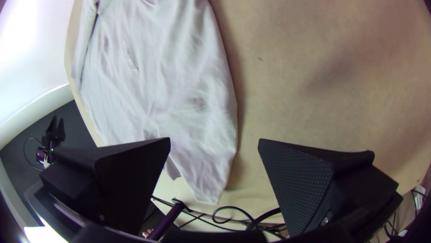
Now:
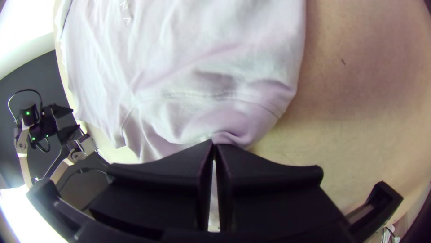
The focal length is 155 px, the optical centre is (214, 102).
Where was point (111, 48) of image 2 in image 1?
[129, 91]
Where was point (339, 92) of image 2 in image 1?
[267, 80]
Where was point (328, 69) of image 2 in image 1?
[252, 68]
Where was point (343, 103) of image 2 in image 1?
[274, 86]
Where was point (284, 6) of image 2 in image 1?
[212, 43]
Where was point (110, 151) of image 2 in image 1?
hidden
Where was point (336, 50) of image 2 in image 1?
[253, 54]
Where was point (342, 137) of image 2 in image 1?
[288, 110]
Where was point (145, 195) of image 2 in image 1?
on the gripper
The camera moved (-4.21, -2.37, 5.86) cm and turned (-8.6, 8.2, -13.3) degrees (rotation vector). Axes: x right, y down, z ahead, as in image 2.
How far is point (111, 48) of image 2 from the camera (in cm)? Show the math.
Same point in image 1: (129, 91)
Lens distortion: too large to triangulate
Depth ~ 14.3 cm
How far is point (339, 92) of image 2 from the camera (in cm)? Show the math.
Same point in image 1: (267, 80)
Lens distortion: too large to triangulate
Depth ~ 7.0 cm
